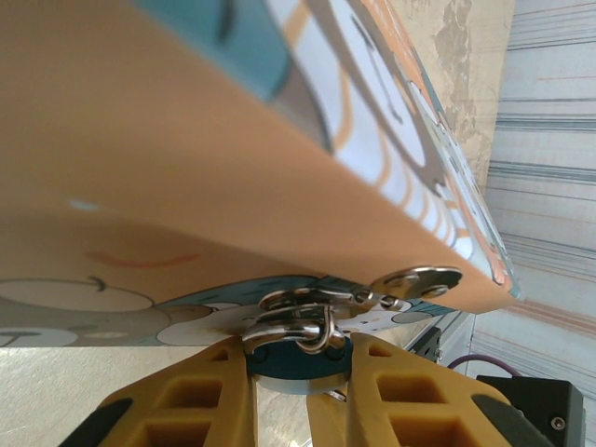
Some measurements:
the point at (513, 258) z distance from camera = 61.3 centimetres
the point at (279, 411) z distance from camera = 25.8 centimetres
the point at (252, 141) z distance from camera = 3.4 centimetres
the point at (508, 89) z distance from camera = 56.1 centimetres
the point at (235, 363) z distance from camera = 7.7 centimetres
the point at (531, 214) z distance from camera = 58.2 centimetres
